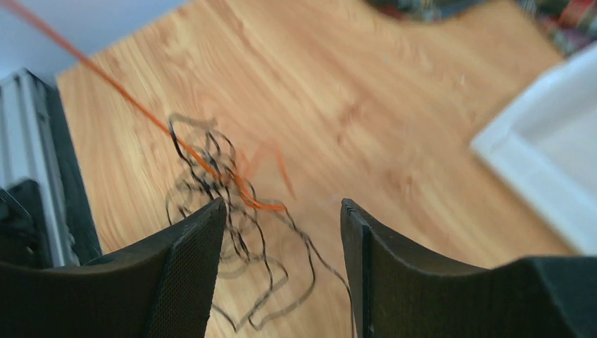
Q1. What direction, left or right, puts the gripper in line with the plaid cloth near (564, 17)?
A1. right

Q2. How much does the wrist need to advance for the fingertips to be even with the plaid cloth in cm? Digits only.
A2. 23.0

